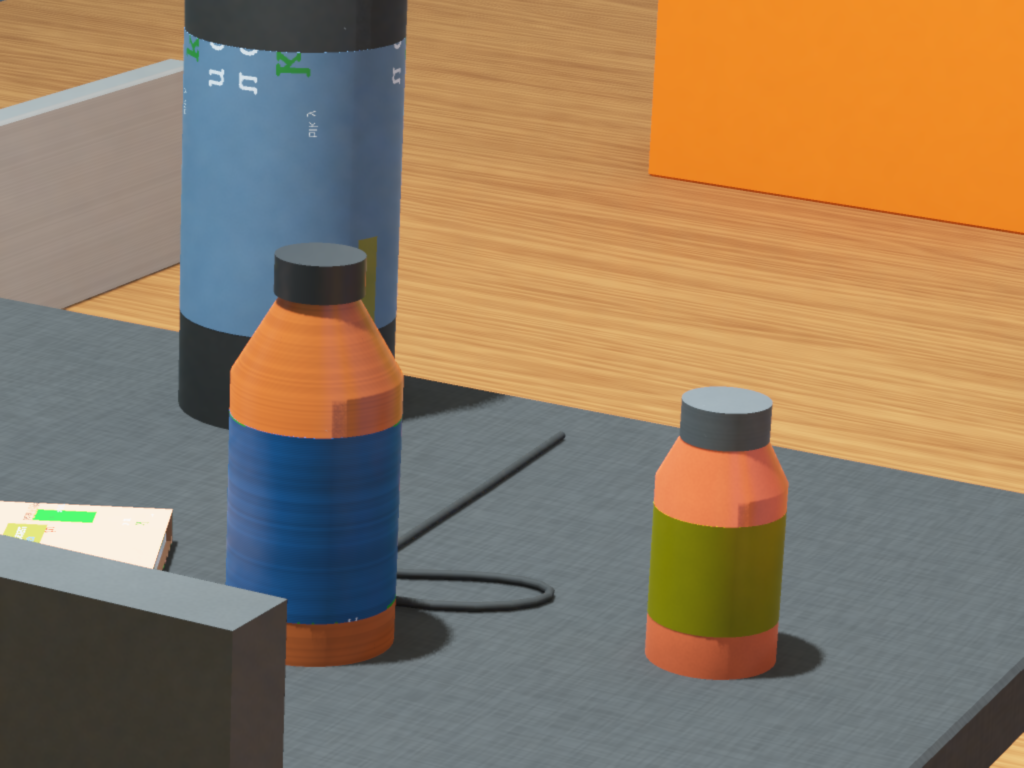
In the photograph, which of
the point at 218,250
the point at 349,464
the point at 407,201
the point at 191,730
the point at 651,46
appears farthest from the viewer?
the point at 651,46

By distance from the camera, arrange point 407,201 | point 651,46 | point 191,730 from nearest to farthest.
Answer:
point 191,730, point 407,201, point 651,46

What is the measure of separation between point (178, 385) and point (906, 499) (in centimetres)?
30.1

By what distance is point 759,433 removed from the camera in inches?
43.84

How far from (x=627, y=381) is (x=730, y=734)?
250.1cm

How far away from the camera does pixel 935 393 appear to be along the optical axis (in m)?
3.588

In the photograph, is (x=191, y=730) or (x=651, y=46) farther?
(x=651, y=46)

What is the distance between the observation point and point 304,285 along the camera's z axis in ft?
3.603

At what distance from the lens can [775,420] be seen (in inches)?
136.69

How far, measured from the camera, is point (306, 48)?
1311 mm

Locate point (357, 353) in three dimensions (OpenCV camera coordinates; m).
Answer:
(-0.050, -0.010, 1.103)

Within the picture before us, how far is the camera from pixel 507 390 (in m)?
3.530

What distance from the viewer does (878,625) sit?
118.2cm

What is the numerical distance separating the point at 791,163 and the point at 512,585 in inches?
126.49

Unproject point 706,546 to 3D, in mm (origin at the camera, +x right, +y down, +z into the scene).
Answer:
(64, 53, 1114)

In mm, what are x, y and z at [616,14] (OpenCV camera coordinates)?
(170, -602, 5556)

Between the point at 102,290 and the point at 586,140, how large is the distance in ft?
3.441

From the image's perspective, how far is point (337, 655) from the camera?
112.3 cm

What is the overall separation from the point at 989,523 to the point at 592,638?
20.6cm

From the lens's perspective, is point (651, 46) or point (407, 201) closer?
point (407, 201)

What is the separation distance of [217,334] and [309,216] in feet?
0.207

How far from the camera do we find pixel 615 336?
3.742 m

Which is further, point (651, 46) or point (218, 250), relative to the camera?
point (651, 46)
